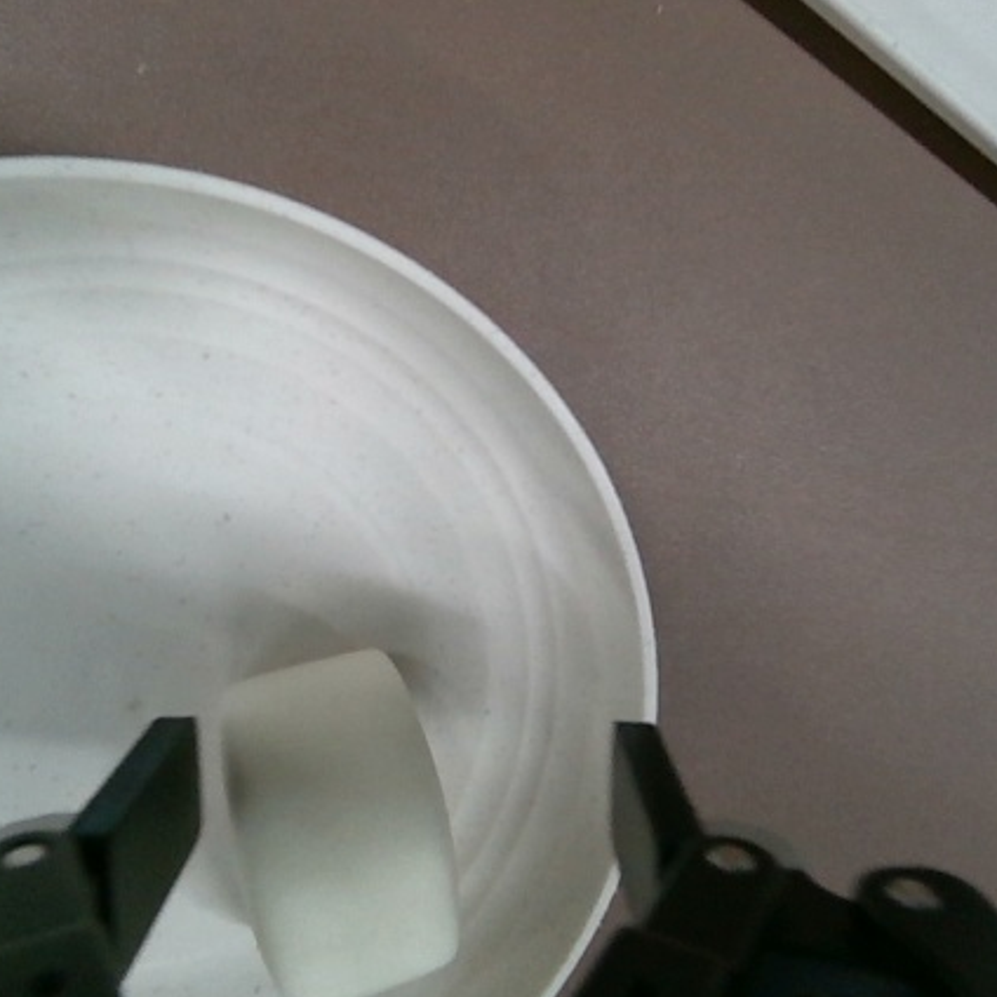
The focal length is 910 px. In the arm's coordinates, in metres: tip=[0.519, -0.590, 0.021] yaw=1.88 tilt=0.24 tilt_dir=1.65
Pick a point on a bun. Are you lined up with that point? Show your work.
Bun: pixel (339, 826)
Going straight down, the gripper lands at: (403, 792)
Gap right in the image ~ -0.013 m
Gap up in the image ~ 0.003 m
Image right, in the arm's axes = (cos(yaw), sin(yaw)) = (cos(1.88), sin(1.88)) = (-0.304, 0.953)
Image up, in the arm's axes = (-sin(yaw), cos(yaw)) = (-0.953, -0.304)
Move = gap right * image right + gap up * image up = -0.013 * (-0.304, 0.953) + 0.003 * (-0.953, -0.304) = (0.001, -0.013) m
Target = tip + move = (0.519, -0.590) + (0.001, -0.013) = (0.520, -0.603) m
Distance to move = sqrt(0.001**2 + (-0.013)**2) = 0.013 m
Lined up (within 0.02 m)? 0.013 < 0.02, so yes
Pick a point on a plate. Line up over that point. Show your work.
Plate: pixel (57, 464)
Going straight down, the gripper lands at: (403, 792)
Gap right in the image ~ -0.058 m
Gap up in the image ~ 0.059 m
Image right, in the arm's axes = (cos(yaw), sin(yaw)) = (cos(1.88), sin(1.88)) = (-0.304, 0.953)
Image up, in the arm's axes = (-sin(yaw), cos(yaw)) = (-0.953, -0.304)
Move = gap right * image right + gap up * image up = -0.058 * (-0.304, 0.953) + 0.059 * (-0.953, -0.304) = (-0.039, -0.073) m
Target = tip + move = (0.519, -0.590) + (-0.039, -0.073) = (0.480, -0.663) m
Distance to move = sqrt((-0.039)**2 + (-0.073)**2) = 0.083 m
Already lined up (within 0.02 m)? 0.083 >= 0.02, so no
